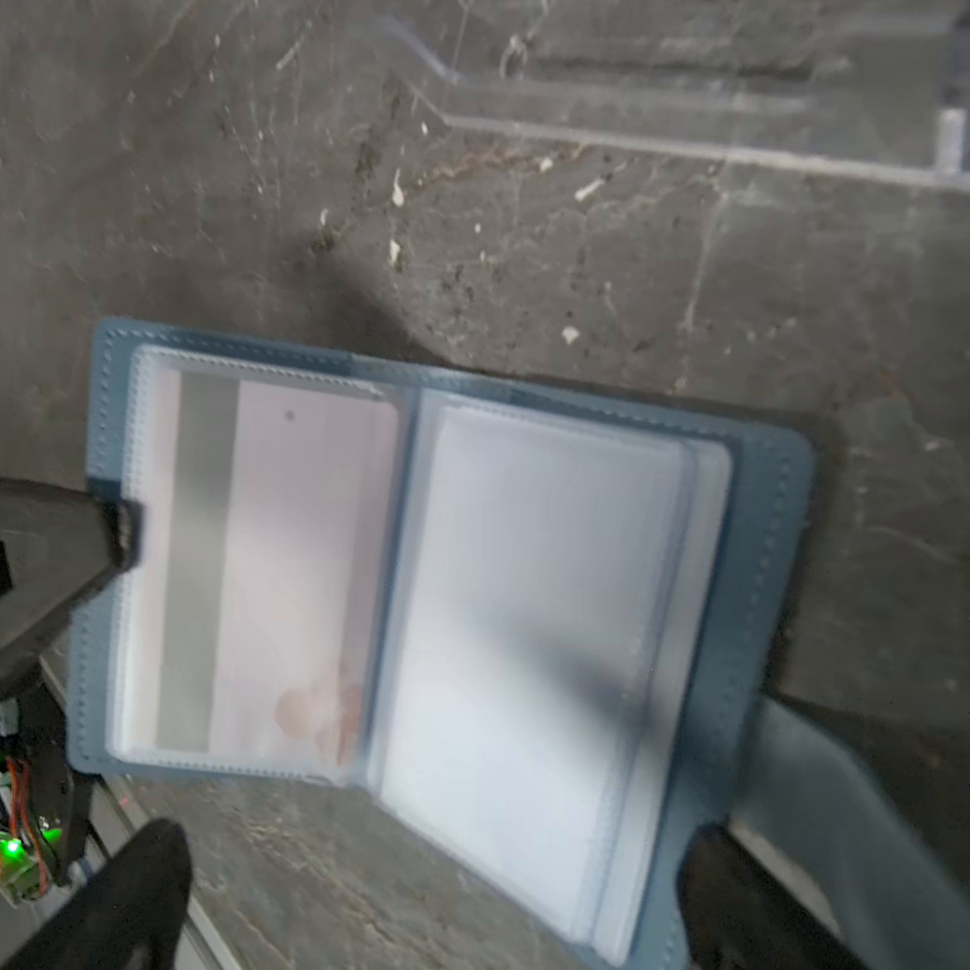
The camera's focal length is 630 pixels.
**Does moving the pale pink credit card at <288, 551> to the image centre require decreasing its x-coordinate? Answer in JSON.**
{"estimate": "no"}

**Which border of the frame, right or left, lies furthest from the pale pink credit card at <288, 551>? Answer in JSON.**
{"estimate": "right"}

